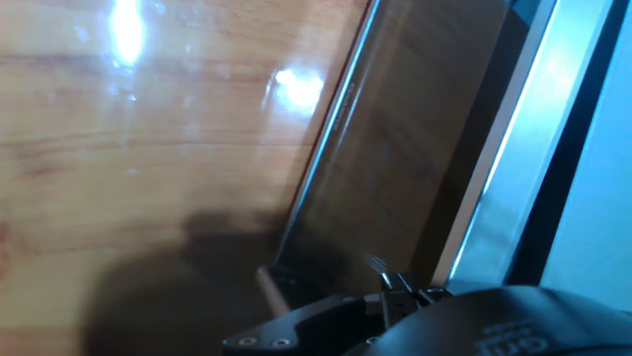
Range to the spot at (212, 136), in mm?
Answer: 417 mm
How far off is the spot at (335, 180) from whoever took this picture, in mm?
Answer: 464 mm
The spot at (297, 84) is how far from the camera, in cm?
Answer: 43.6 cm
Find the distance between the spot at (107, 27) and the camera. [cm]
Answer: 37.5 cm
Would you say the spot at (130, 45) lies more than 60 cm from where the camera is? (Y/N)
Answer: N
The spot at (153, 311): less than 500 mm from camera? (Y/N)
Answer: Y
